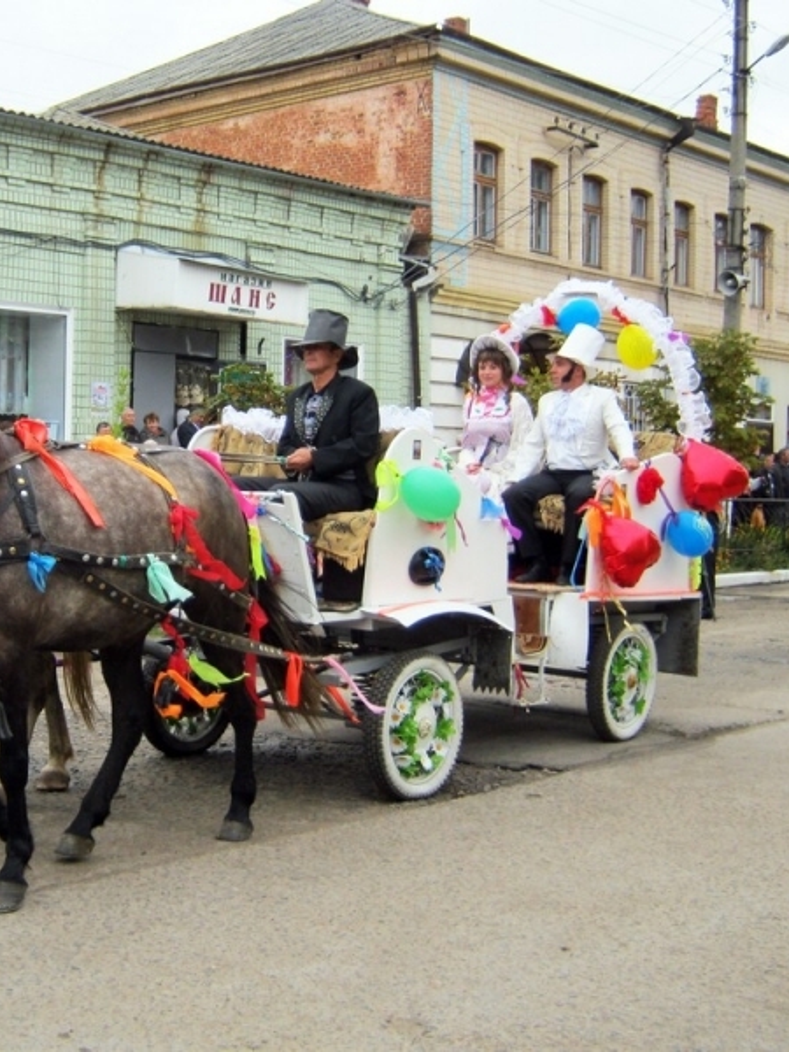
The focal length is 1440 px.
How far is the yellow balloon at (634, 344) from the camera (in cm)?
890.6
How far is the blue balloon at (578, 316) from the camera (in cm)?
913.3
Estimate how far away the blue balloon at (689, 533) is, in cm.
873.4
